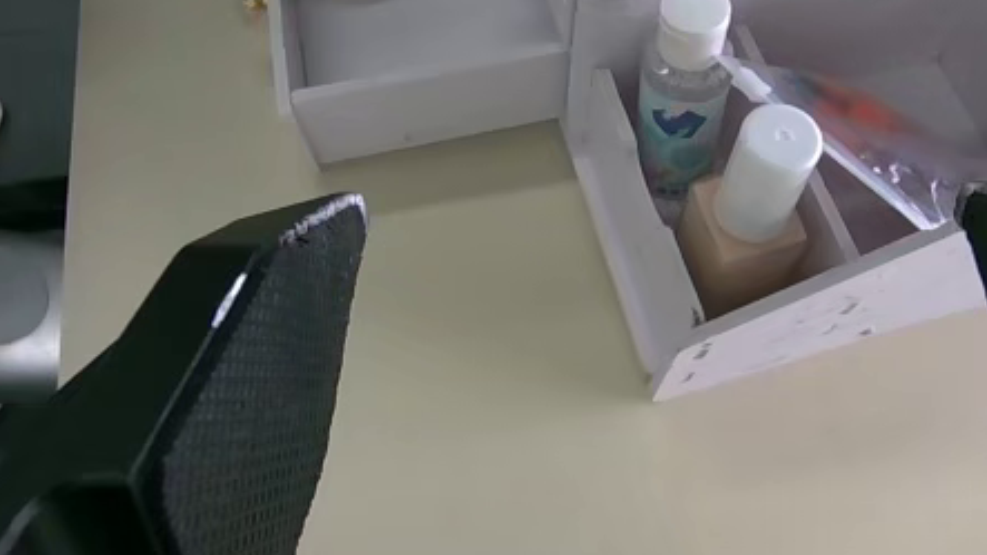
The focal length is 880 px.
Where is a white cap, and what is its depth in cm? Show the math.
Pixel: (776, 152)
Opposite edges: (732, 155), (801, 190)
Span in pixels = √((801 - 732)² + (190 - 155)²) = 77 px
Actual span ≈ 2.3 cm
Distance from the camera = focal length · actual span / span in pixels = 880 · 2.3 / 77 = 26.3 cm
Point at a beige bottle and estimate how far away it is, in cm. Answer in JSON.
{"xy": [743, 235], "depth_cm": 27.8}
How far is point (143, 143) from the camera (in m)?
0.362
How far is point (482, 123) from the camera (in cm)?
36.4
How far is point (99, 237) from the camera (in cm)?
33.9
